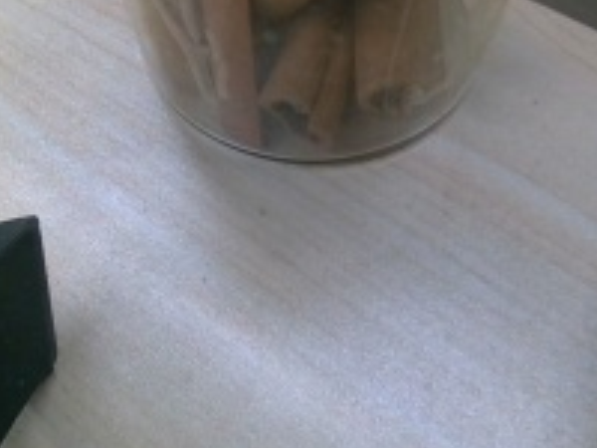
In this image, is the spot at pixel (553, 309) over 9.8 inches away from the camera? Answer: no
In this image, is the spot at pixel (135, 359) over 2.1 inches away from the camera? Answer: yes
In this image, is the spot at pixel (252, 19) over 1.9 inches away from the camera? Answer: yes
In this image, is the spot at pixel (559, 404) over 9 inches away from the camera? Answer: no
In this image, is the spot at pixel (317, 371) over 2 inches away from the camera? Answer: yes
